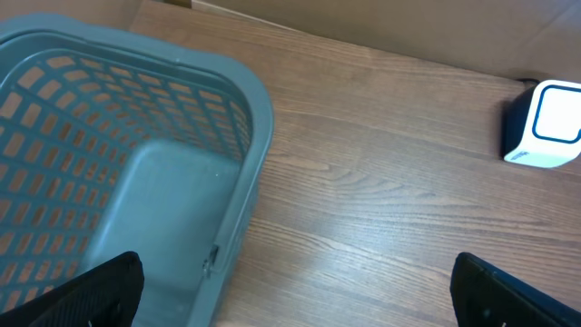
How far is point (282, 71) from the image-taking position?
574 millimetres

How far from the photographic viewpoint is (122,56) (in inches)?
11.19

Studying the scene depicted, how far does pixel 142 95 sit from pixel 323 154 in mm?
301

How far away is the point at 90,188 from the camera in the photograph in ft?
1.434

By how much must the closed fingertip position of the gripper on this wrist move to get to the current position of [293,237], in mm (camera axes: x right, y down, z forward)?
(4, 88, 397)

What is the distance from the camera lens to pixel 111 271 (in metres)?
0.077

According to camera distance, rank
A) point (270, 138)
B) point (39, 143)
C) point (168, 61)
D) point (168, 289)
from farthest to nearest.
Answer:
point (168, 289) > point (39, 143) > point (168, 61) > point (270, 138)

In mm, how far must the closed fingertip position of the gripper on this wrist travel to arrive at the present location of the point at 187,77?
241

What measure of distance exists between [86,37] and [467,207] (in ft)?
1.878

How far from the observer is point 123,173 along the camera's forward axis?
1.635 feet

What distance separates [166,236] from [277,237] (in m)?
0.183

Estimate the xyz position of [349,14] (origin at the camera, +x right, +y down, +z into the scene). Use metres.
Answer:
(0.107, -0.277, 0.544)

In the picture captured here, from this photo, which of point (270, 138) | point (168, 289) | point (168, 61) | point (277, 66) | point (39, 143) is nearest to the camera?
point (270, 138)

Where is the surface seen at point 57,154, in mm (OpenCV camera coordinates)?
(-296, -12, 368)

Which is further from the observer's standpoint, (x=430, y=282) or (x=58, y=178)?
(x=430, y=282)

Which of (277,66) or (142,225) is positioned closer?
(142,225)

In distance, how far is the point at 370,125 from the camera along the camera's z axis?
53.9 centimetres

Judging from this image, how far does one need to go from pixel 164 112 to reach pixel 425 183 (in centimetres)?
42.9

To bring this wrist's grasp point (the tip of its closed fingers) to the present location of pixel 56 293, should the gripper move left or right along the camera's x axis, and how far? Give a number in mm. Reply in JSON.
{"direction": "left", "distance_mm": 51}

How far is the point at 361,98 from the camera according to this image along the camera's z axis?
55.4 centimetres

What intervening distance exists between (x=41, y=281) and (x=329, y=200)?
0.430 meters

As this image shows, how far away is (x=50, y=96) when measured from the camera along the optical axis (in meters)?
0.341

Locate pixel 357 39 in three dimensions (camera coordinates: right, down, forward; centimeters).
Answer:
(13.1, -25.1, 59.1)

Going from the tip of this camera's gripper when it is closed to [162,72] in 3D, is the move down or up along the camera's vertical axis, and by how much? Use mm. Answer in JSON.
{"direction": "up", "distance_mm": 124}

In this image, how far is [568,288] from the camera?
1.509ft

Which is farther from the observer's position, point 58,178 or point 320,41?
point 320,41

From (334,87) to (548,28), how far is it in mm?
338
